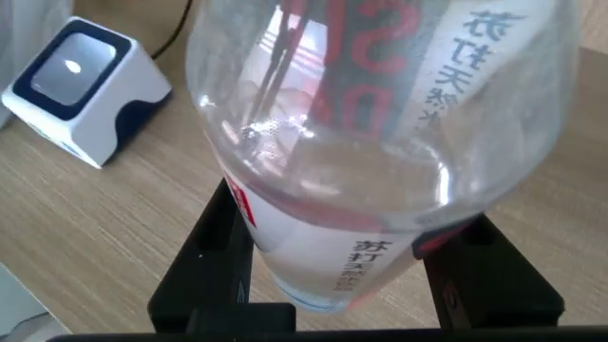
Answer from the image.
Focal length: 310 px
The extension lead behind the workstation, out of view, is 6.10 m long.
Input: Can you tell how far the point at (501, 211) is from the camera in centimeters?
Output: 25.7 cm
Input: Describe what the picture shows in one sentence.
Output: A black gripper holds a clear plastic bottle with a white label and Chinese characters above a wood-grain surface, with a white and dark blue device on a cable at the upper left.
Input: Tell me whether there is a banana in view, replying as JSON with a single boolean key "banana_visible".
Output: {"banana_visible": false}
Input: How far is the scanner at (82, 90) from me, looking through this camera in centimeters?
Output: 27.4 cm
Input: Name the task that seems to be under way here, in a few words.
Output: Gripping a labelled plastic bottle
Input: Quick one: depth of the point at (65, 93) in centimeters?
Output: 27.4 cm
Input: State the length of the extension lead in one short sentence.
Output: The extension lead is 6.10 m long.
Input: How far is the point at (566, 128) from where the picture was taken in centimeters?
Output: 28.4 cm
